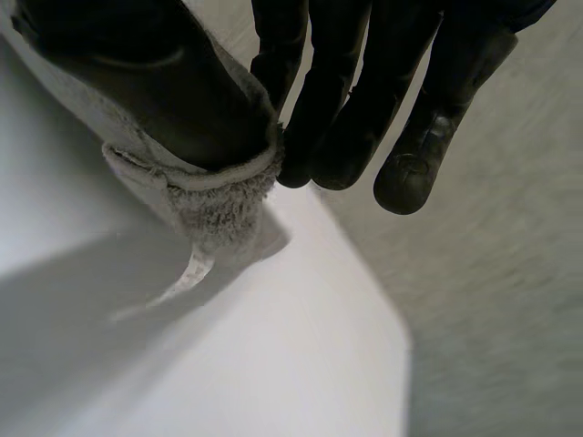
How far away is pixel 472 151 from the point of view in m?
0.580

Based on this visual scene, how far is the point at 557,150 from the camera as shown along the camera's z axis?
0.539 m

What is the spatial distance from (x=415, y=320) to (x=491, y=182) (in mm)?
292

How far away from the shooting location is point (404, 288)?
67.9 centimetres

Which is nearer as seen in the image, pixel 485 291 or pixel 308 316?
pixel 308 316

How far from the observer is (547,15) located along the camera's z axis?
0.500 meters

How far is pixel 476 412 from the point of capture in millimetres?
695

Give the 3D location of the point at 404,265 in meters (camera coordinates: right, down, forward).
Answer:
(0.217, 0.093, 0.668)

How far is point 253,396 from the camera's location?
1.255ft

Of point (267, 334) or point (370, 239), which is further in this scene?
point (370, 239)

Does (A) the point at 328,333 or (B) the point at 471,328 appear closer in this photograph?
(A) the point at 328,333

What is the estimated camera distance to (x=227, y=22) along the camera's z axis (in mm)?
663

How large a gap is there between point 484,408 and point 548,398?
0.111 meters

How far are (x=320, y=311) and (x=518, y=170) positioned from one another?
385 millimetres

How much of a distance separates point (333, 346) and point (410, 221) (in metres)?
0.268

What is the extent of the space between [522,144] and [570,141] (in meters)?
0.062

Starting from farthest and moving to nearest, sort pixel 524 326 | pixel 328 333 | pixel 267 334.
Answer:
1. pixel 524 326
2. pixel 328 333
3. pixel 267 334

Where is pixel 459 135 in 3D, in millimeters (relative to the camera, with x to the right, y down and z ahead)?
(278, -130, 579)

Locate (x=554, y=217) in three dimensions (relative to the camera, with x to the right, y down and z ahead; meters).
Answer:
(0.422, 0.003, 0.564)

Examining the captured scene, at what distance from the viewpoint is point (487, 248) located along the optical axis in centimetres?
61.1

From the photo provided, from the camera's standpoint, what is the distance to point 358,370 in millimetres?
530

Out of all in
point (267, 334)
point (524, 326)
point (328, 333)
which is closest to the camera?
point (267, 334)

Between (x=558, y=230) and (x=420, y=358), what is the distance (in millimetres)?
340
